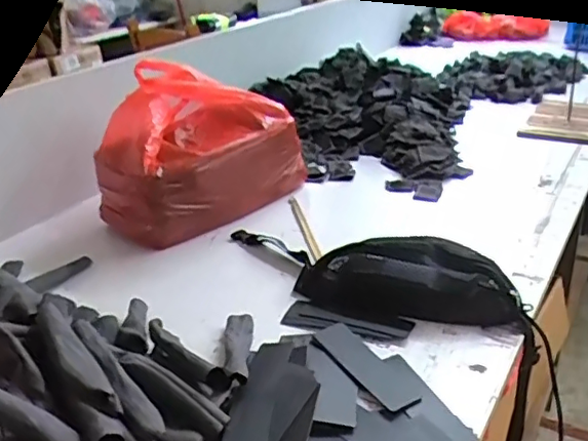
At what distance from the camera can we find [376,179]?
1.16 meters

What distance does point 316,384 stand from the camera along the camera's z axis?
642 mm

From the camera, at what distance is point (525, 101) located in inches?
57.29

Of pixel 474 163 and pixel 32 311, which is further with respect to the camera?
pixel 474 163

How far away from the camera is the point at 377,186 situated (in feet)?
3.77

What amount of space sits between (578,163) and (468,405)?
72.7cm

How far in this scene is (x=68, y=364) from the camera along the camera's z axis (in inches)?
21.64

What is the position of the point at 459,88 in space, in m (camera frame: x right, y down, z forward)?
(0.433, -0.346, 1.531)

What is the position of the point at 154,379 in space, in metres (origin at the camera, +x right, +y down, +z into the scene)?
(-0.142, 0.163, 0.595)

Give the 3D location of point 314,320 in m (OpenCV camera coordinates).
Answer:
(0.027, 0.131, 0.766)

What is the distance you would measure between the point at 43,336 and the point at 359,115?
0.92m

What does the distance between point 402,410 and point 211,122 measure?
0.63 metres

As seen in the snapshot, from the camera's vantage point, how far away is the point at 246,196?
1.12 metres

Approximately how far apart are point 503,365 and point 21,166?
1025mm

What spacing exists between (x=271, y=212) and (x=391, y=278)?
350mm

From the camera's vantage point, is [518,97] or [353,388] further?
[518,97]

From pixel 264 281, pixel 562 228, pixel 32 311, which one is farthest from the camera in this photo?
pixel 562 228

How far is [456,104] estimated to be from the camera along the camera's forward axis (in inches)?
55.15

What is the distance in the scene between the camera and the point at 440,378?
0.67 m

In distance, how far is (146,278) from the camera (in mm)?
883

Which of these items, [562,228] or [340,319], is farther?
[562,228]

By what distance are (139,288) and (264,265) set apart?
0.19 metres

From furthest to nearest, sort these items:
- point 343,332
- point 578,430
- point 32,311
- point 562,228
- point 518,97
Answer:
point 578,430, point 518,97, point 562,228, point 343,332, point 32,311
